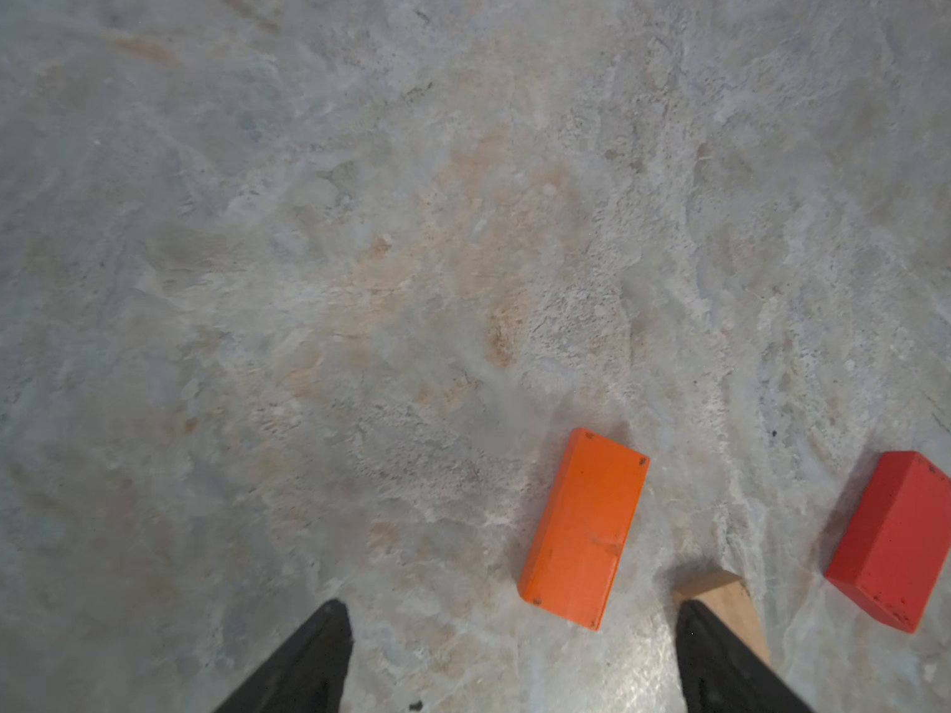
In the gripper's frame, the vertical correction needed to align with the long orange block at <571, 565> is 3 cm down.
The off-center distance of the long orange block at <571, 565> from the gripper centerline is 2 cm to the right.
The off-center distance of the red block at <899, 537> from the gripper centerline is 15 cm to the right.
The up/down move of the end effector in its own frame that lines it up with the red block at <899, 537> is 4 cm down.
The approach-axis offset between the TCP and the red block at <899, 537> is 6 cm.
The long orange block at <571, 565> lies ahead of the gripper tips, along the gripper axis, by 4 cm.
